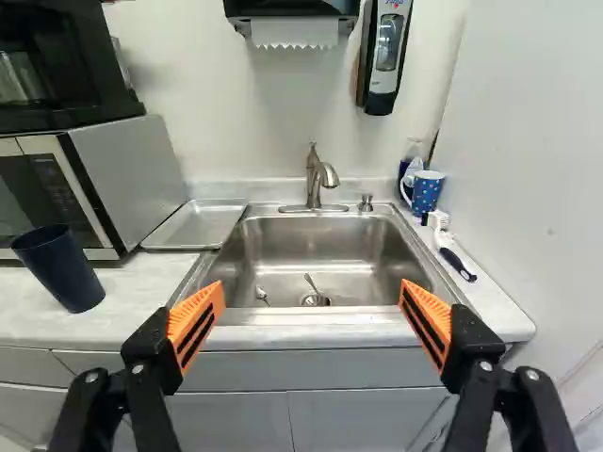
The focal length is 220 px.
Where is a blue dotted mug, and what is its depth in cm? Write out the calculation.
Position in the image: (428, 184)
Edges: (414, 214), (429, 170)
Size in pixels = sqrt((429 - 414)^2 + (214 - 170)^2) = 46 px
Real size: about 13.7 cm
Distance from the camera = focal length * real size / size in pixels = 220 * 13.7 / 46 = 65.5 cm
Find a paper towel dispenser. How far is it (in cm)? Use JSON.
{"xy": [241, 11], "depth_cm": 43.8}
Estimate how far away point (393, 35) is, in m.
0.545
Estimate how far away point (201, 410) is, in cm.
48.9
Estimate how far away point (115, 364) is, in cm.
41.1
